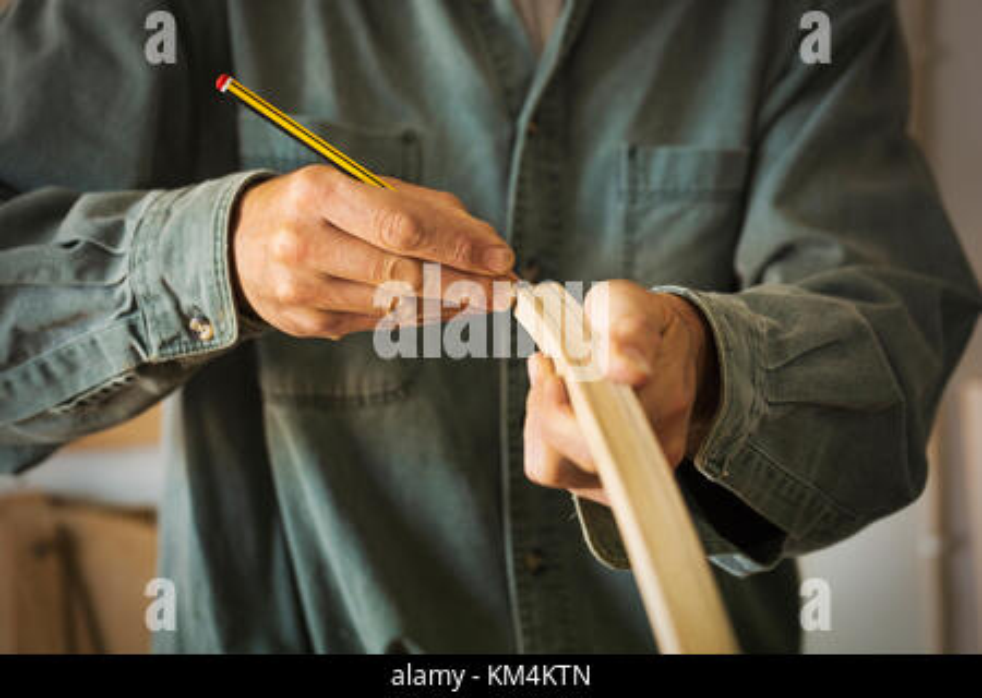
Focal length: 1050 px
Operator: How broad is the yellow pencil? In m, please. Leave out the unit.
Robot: 0.006
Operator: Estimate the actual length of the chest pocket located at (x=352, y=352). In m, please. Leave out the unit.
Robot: 0.176
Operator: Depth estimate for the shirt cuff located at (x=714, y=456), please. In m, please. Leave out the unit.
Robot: 0.501
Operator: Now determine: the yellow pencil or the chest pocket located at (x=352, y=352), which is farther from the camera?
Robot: chest pocket
